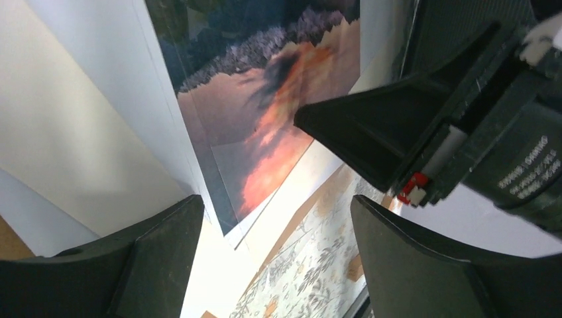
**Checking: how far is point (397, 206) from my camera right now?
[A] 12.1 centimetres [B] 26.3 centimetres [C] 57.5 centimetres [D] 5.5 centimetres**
[C] 57.5 centimetres

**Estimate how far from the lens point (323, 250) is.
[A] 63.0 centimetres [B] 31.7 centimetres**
[B] 31.7 centimetres

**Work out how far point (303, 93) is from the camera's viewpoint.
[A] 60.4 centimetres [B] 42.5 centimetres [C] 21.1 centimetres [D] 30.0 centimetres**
[C] 21.1 centimetres

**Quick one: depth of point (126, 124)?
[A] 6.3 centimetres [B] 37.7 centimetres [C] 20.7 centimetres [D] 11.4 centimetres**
[D] 11.4 centimetres

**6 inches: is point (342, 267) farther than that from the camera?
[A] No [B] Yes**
[B] Yes

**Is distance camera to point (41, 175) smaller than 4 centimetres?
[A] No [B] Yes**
[A] No

